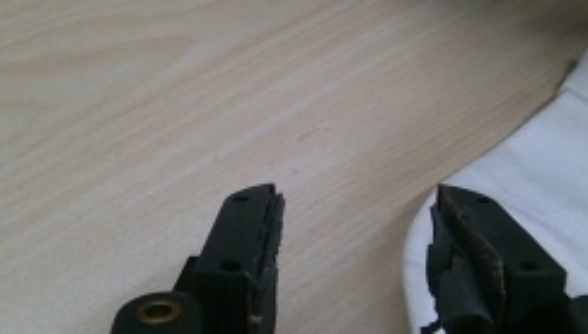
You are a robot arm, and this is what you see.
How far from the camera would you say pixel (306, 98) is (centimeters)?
About 18.6 centimeters.
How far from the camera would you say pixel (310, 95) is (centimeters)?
About 18.7 centimeters.
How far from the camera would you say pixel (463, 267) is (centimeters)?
About 8.6 centimeters.
